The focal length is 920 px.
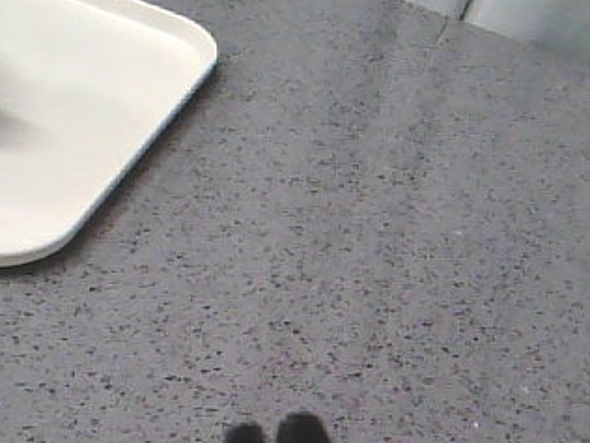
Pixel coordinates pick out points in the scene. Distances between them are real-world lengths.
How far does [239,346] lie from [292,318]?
2.8cm

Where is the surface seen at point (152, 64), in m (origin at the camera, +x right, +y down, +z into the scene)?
(-0.075, -0.082, 0.481)

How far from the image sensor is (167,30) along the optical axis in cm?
50.2

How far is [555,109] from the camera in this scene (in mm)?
549

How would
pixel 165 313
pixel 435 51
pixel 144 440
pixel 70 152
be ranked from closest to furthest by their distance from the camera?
1. pixel 144 440
2. pixel 165 313
3. pixel 70 152
4. pixel 435 51

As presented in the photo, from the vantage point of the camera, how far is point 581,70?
0.600 metres

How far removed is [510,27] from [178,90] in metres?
0.258

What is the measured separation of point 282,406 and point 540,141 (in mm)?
262

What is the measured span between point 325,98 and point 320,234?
4.61 inches

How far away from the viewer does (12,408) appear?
0.298m

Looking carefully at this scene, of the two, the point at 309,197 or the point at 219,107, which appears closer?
the point at 309,197

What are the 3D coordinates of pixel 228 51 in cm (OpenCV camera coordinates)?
(-3.7, -9.5, 51.4)

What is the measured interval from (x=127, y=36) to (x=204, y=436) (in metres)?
0.261

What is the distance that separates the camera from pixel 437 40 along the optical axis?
1.916 ft

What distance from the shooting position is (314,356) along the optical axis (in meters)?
0.349

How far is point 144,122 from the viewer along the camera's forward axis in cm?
43.9

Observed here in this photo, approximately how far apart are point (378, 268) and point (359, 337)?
0.045 meters

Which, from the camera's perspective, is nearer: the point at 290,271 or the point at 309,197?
the point at 290,271

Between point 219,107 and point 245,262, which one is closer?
point 245,262

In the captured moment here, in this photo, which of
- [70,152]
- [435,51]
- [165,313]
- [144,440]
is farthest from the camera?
[435,51]

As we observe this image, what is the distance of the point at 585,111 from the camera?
55.8cm

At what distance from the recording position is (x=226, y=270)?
37.4cm

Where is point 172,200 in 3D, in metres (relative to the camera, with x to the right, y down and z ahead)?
(-0.054, -0.009, 0.400)
